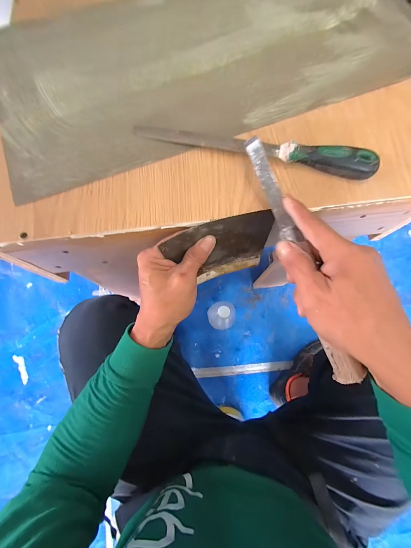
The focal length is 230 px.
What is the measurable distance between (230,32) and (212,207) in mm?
309

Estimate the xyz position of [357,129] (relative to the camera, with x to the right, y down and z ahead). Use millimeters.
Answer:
(206, -195, 311)

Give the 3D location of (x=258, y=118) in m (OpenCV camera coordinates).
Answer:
(0.073, -0.214, 0.317)

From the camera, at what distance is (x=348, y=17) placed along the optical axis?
0.366 meters

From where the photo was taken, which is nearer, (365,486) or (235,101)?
(235,101)

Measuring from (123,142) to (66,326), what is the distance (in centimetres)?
27.8

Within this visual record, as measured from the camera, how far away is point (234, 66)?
1.106 feet

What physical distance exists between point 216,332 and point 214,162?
0.641 metres

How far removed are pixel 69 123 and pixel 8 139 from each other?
3.28 inches

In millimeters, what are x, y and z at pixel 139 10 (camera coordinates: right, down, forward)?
(-108, -433, 379)

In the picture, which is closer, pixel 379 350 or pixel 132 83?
pixel 379 350

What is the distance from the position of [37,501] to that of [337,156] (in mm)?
496

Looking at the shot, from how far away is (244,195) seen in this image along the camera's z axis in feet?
0.934

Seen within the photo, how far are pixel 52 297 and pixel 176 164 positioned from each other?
2.629 feet

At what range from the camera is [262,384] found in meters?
0.795

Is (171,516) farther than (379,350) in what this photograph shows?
Yes

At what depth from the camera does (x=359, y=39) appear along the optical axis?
0.352 meters

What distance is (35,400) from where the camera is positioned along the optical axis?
764 millimetres

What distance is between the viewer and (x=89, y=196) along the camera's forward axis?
0.930 feet

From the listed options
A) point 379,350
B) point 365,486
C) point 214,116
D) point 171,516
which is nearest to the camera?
point 379,350

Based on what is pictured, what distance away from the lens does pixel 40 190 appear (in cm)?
28.2

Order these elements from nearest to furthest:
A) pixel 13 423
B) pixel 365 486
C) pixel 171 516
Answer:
pixel 171 516 < pixel 365 486 < pixel 13 423

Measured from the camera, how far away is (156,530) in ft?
0.775
